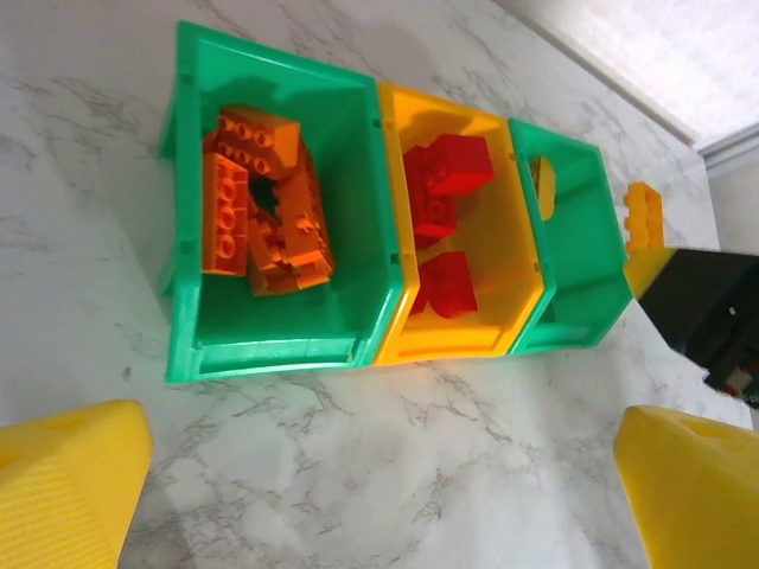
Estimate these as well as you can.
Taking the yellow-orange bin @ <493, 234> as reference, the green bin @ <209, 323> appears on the left side in the photo.
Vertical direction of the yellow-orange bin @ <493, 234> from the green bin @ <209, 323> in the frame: up
